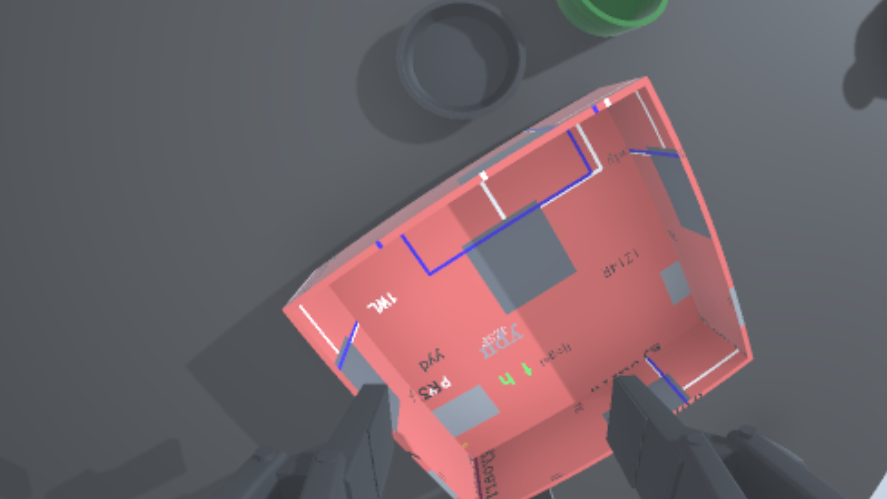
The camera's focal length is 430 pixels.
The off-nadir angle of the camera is 14°.
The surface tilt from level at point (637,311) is 0°.
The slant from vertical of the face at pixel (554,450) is 0°.
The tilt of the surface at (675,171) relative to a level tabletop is 89°.
